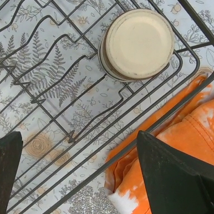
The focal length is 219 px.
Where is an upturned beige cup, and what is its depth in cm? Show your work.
Pixel: (139, 44)
Edges: (109, 27), (166, 65)
Span in pixels = sqrt((166 - 109)^2 + (65 - 27)^2) = 69 px
Real span: about 6.5 cm
Depth = focal length * real span / span in pixels = 219 * 6.5 / 69 = 20.6 cm
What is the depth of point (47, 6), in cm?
30.8
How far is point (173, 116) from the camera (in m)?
0.309
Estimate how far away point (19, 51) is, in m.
0.322
